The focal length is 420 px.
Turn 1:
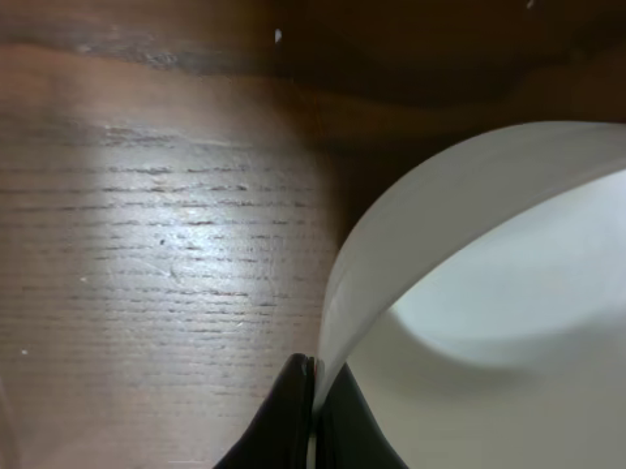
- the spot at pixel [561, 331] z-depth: 5.0 in
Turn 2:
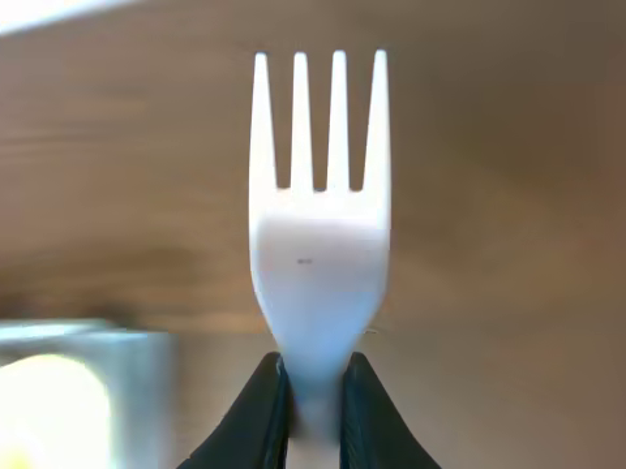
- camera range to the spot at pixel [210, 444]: 2.5 in
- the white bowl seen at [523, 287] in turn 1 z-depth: 4.8 in
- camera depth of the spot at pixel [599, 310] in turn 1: 4.9 in
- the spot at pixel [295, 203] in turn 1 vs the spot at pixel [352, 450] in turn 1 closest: the spot at pixel [352, 450] in turn 1
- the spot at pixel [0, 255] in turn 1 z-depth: 4.5 in
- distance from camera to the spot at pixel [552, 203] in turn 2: 12.0 in
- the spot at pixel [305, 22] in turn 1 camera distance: 3.5 in
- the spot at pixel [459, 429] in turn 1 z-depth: 4.8 in
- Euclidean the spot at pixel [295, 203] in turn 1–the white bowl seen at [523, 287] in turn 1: 2.8 in
